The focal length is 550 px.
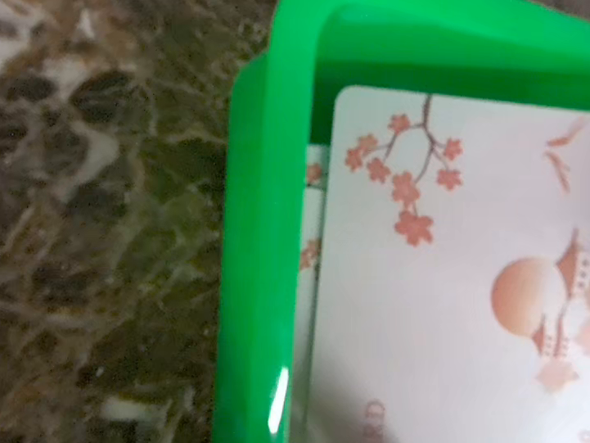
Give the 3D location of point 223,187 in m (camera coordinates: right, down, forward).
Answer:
(-0.012, -0.006, 0.102)

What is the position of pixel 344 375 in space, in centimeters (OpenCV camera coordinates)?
(0.9, 2.4, 9.4)

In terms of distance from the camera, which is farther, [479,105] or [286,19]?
[479,105]

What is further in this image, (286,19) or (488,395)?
(488,395)

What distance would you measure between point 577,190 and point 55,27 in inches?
3.31

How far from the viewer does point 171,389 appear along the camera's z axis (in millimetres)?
104

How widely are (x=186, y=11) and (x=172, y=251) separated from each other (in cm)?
3.8

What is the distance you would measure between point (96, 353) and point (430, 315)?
0.056 m

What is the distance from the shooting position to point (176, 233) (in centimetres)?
10.0

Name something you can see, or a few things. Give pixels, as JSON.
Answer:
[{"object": "bright green plastic tray", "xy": [451, 11]}]

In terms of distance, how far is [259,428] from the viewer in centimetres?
6.7

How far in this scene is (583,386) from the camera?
0.089 metres

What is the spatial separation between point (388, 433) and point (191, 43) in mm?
70

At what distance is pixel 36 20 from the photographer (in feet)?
0.281

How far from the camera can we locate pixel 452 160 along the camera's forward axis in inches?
3.40

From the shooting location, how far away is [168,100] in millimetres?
95

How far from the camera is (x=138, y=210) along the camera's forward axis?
9.6cm
